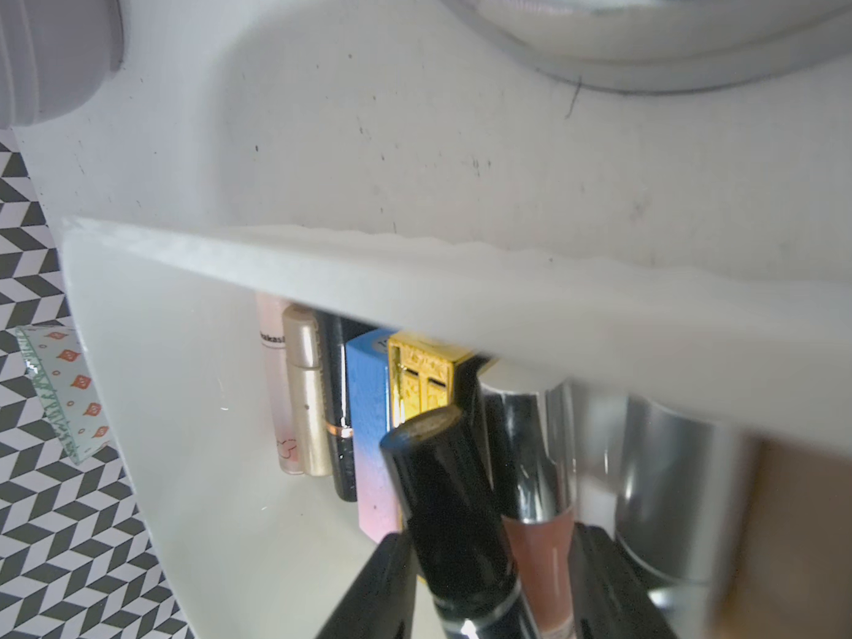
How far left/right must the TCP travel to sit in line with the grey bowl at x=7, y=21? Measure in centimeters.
Left: 19 centimeters
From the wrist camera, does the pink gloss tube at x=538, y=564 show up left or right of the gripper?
Right
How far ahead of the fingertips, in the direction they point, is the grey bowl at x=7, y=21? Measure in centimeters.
~13 centimeters
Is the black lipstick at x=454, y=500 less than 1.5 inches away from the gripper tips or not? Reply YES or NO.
YES
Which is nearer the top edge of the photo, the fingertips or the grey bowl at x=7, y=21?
The grey bowl at x=7, y=21
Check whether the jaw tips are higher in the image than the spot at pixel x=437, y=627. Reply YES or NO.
YES
